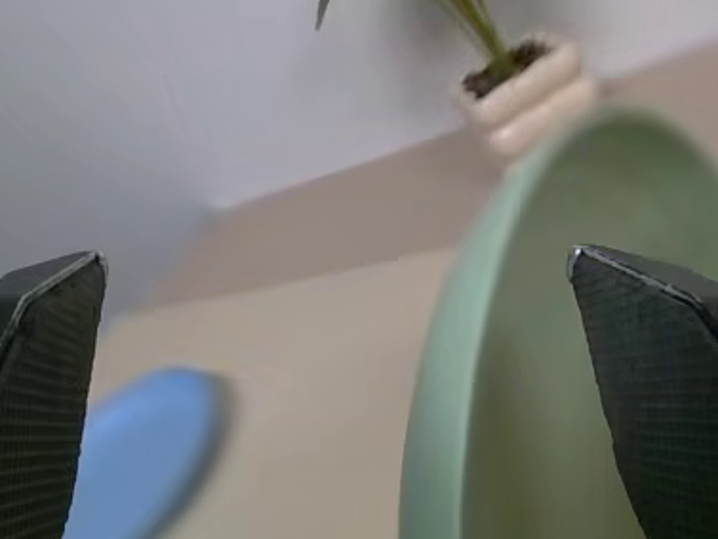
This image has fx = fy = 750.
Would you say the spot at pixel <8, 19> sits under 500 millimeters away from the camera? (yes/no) No.
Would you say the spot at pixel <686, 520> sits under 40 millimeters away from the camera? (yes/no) No.
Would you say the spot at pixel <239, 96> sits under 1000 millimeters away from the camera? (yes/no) Yes.
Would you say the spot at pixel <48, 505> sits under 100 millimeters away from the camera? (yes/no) Yes.
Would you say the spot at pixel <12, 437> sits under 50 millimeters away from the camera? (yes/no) No.
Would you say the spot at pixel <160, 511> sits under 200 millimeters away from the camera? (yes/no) No.
